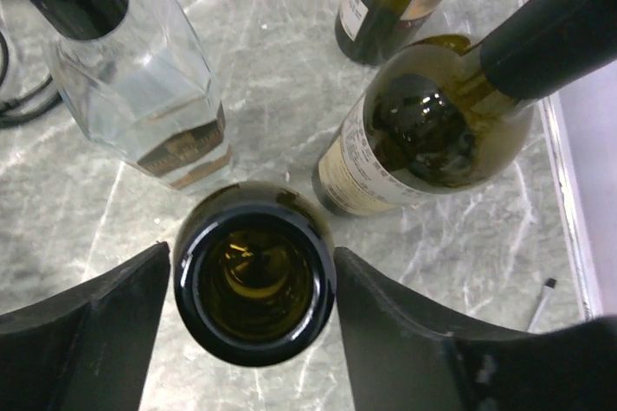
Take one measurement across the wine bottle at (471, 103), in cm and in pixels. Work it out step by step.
Actual size ≈ 6.3 cm
Edges: (446, 35), (497, 173)
Size in pixels = √((497 - 446)² + (173 - 35)²) = 147 px
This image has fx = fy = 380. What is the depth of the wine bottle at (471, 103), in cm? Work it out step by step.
Depth = focal length × actual size / size in pixels = 380 × 6.3 / 147 = 16.3 cm
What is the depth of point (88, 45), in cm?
13.1
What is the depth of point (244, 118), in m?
0.36
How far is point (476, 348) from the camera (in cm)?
4.7
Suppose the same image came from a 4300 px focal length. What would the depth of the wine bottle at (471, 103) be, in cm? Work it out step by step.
Depth = focal length × actual size / size in pixels = 4300 × 6.3 / 147 = 184.3 cm
